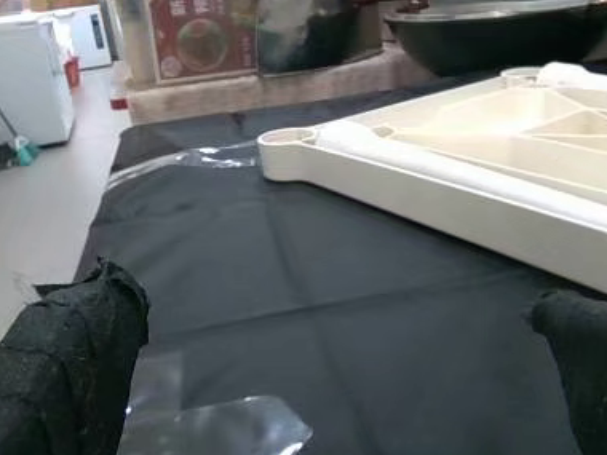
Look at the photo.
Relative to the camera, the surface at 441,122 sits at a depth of 611 mm.
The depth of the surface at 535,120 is 650 mm.
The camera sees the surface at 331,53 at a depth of 1186 mm.
